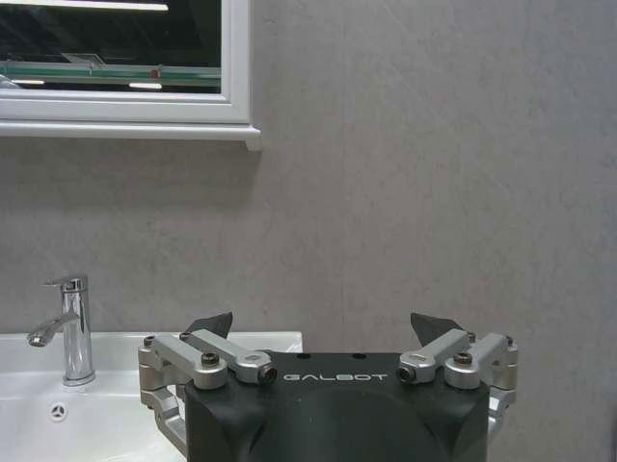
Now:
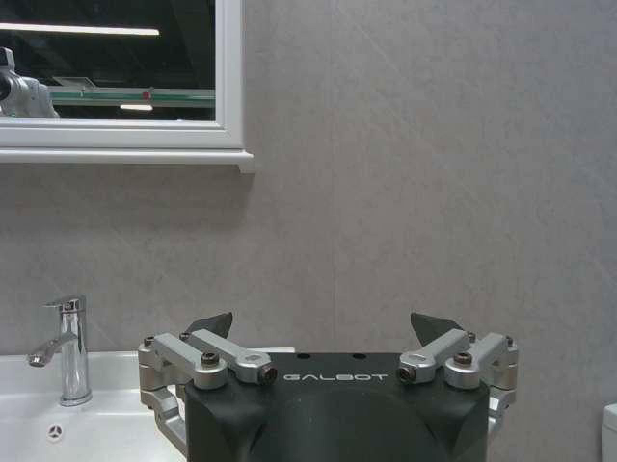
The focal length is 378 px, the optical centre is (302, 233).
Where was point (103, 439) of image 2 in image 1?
[106, 420]
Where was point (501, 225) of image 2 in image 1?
[521, 209]
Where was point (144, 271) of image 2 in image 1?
[147, 251]
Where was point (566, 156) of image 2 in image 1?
[593, 136]
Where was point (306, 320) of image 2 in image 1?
[313, 304]
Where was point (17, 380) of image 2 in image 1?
[21, 359]
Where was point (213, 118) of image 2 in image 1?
[219, 91]
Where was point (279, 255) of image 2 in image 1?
[286, 236]
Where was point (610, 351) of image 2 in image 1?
out of view
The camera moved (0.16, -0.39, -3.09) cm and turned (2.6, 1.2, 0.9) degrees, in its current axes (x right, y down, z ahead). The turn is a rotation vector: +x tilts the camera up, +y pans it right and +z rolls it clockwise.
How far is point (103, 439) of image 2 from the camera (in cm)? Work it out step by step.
In image 1: (106, 420)
Lens distortion: small
Without the rotation = (106, 420) rotated by (-2.6, -1.2, -0.9) degrees = (94, 447)
Shift in x = 94 - 103 = -9 px, too small to triangulate
Depth by eye ~ 61.5 cm
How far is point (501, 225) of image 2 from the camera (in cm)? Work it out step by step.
In image 1: (521, 209)
Lens distortion: small
Without the rotation = (521, 209) rotated by (-2.6, -1.2, -0.9) degrees = (510, 223)
Shift in x = 510 - 501 = 9 px, too small to triangulate
Depth by eye ~ 82.8 cm
